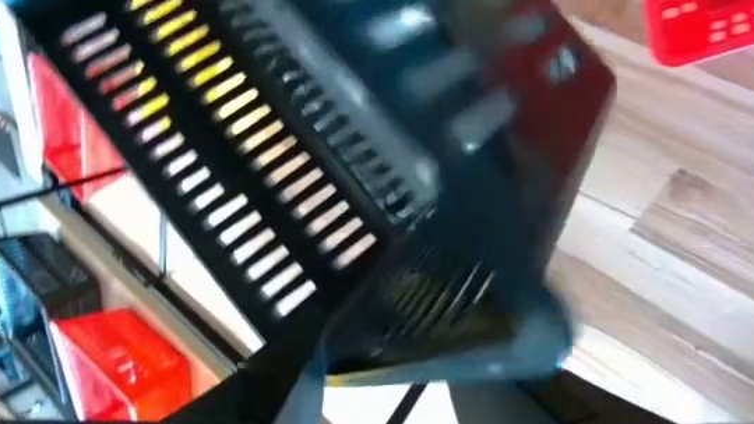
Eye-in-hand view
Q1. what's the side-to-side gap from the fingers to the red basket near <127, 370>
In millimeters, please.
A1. 187 left

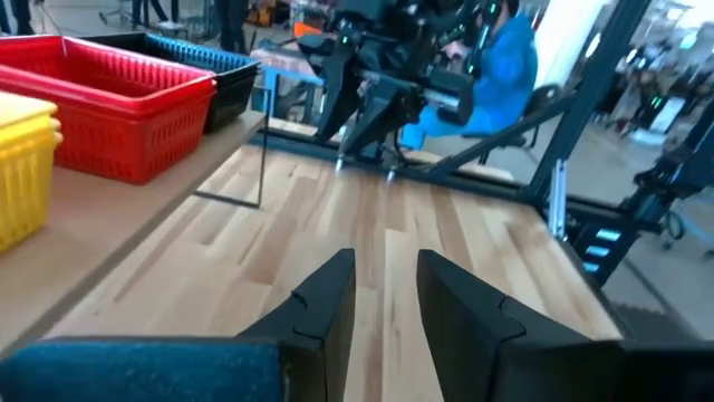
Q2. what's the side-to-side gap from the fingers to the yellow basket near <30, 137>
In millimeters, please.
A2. 178 left

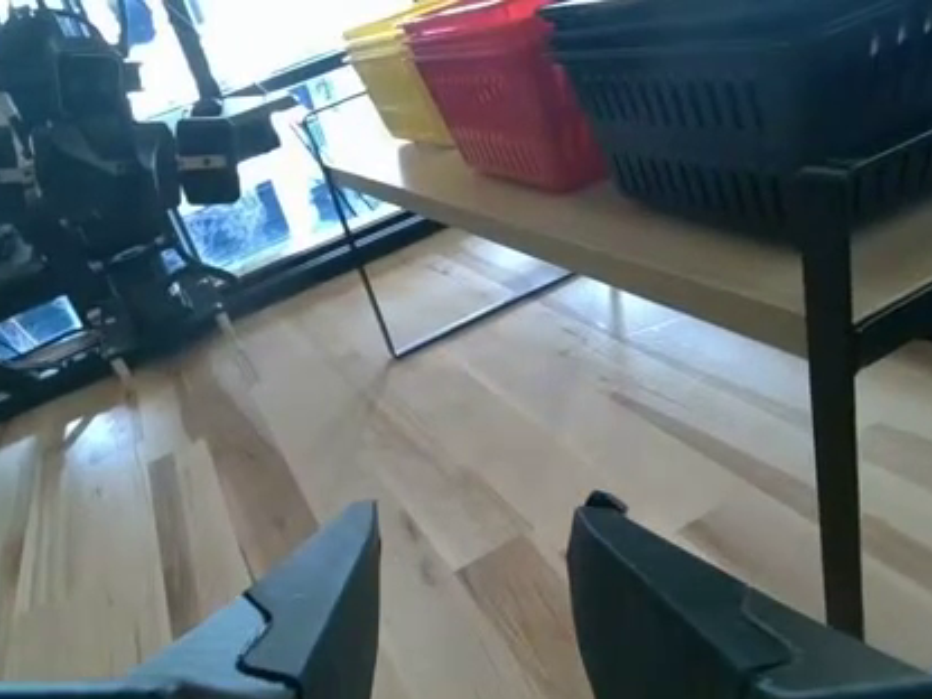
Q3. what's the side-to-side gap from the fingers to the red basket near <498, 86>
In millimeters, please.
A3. 23 right

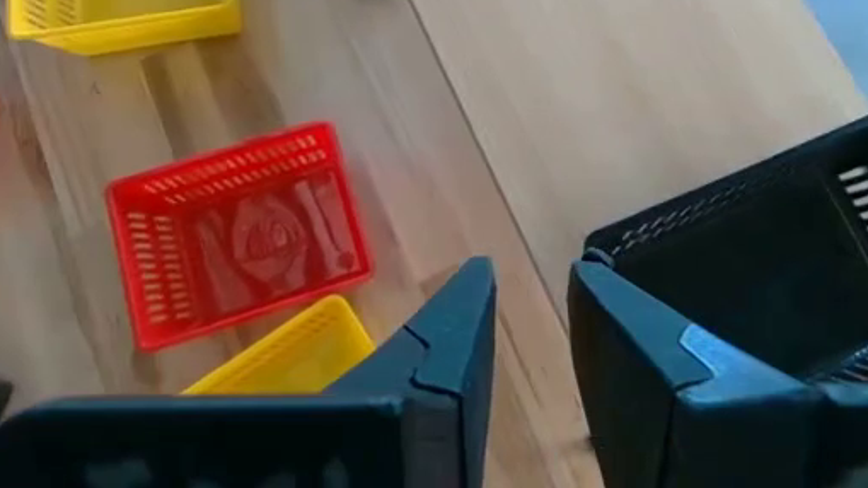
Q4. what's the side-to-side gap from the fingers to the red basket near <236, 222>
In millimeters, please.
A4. 193 left

